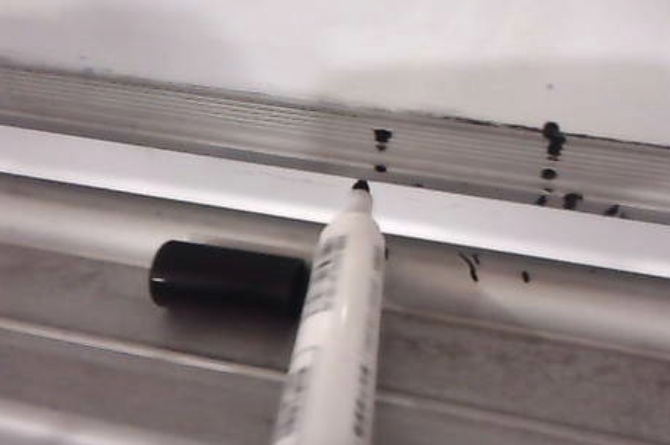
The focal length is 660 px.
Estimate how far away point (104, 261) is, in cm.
16.1
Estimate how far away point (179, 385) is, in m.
0.134
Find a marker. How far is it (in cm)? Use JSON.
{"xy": [330, 376], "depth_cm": 9.6}
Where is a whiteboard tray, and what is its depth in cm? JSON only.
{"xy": [620, 356], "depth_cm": 13.9}
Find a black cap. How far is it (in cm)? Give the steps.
Position in the image: (227, 274)
Edge pixels: (224, 312), (232, 248)
Size in pixels = √((232 - 224)² + (312 - 248)²) = 64 px
Real size ≈ 1.4 cm
Depth = focal length · real size / size in pixels = 660 · 1.4 / 64 = 14.4 cm
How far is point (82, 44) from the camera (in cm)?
15.6
